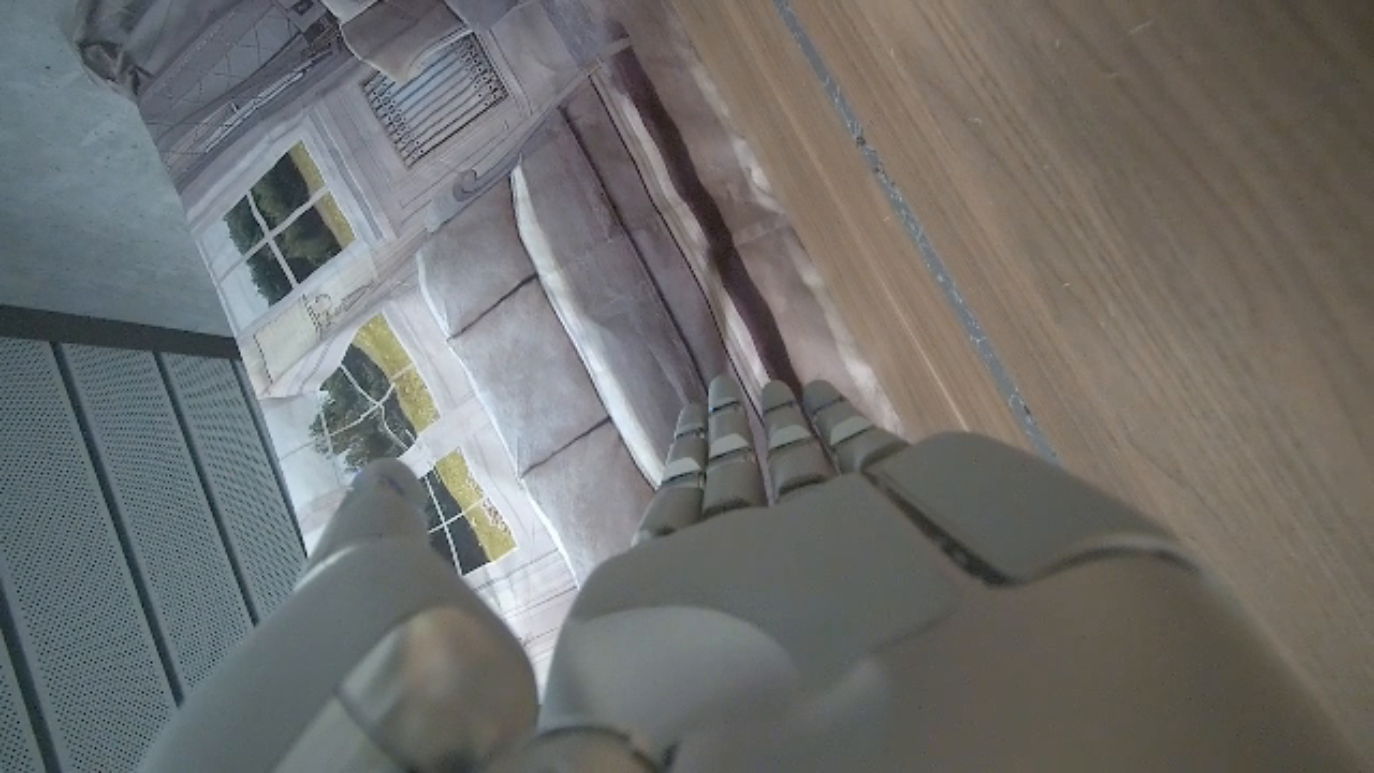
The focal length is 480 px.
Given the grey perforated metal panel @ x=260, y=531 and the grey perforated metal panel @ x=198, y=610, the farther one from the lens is the grey perforated metal panel @ x=260, y=531.
